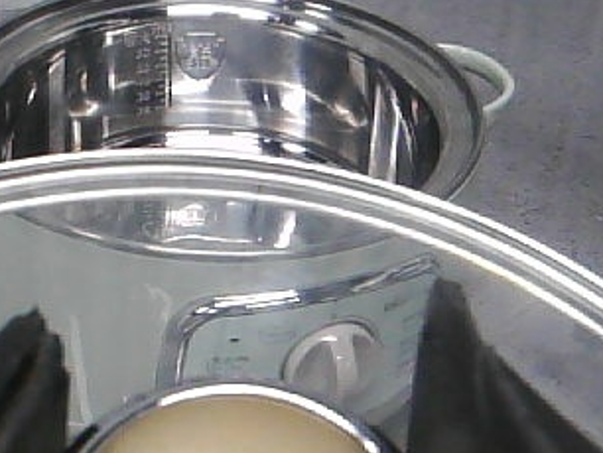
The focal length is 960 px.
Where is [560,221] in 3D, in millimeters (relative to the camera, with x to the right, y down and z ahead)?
(159, -3, 603)

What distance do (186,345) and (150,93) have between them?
8.21 inches

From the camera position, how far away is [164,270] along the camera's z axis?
1.112 ft

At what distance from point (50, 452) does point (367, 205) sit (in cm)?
12.1

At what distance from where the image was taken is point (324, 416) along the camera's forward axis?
0.104 meters

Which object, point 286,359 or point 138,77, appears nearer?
point 286,359

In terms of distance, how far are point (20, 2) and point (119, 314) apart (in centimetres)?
49.9

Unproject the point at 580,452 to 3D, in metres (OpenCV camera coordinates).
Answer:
(0.025, 0.020, 0.090)

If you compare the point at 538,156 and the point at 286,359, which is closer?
the point at 286,359

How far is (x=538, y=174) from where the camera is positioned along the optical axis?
2.113 ft

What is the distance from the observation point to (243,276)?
1.120 feet

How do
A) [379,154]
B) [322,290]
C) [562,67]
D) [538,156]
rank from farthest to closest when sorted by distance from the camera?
[562,67] → [538,156] → [379,154] → [322,290]

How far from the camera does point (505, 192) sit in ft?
2.045

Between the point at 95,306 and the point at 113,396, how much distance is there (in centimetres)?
3.8

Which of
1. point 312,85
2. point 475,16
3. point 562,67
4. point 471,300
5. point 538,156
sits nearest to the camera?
point 471,300

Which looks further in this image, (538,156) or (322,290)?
(538,156)

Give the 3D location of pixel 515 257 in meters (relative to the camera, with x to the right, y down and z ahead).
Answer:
(0.044, 0.006, 0.202)

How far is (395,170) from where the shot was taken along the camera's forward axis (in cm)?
46.2

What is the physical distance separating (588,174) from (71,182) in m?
0.497

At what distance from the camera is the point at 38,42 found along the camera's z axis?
1.526 ft

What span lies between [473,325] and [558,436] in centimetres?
2.6

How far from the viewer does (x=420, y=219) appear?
21.4cm

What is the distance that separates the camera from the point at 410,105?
0.467 metres
